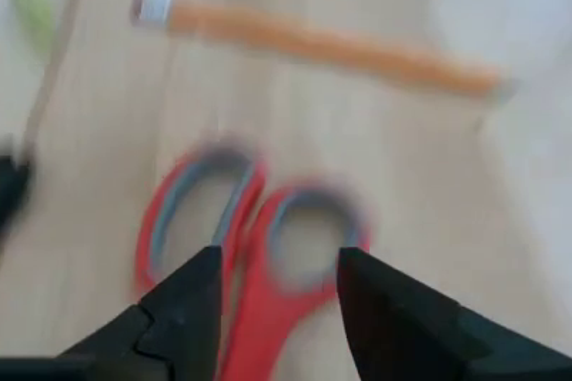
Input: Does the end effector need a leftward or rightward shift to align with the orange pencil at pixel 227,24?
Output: Left
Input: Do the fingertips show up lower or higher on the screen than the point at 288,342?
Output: Higher
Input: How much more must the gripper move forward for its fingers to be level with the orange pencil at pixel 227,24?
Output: 14.3 cm
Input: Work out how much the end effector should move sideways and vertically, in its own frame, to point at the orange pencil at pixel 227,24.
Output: 1.4 cm left and 5.0 cm up
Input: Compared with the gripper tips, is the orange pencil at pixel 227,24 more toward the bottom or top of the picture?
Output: Top
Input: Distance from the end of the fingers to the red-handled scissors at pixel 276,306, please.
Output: 4.1 cm
